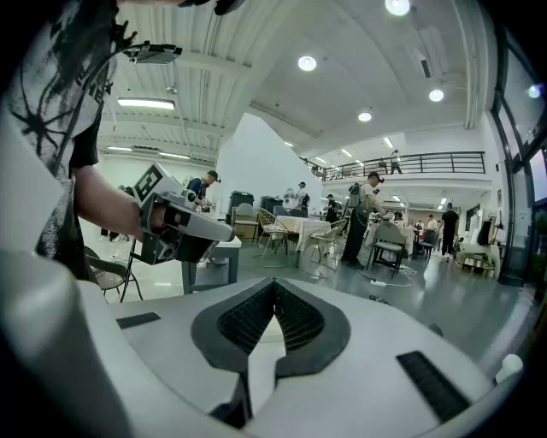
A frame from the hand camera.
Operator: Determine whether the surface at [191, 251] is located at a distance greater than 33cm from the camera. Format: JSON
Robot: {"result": false}
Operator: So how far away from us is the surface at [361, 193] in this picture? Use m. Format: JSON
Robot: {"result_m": 1.750}
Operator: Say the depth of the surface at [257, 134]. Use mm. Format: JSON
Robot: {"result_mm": 3165}
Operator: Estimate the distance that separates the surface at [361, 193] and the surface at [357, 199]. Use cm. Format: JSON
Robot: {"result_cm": 10.5}
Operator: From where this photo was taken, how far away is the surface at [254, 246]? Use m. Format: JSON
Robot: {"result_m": 2.371}
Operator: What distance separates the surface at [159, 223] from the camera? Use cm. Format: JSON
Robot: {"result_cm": 14.2}
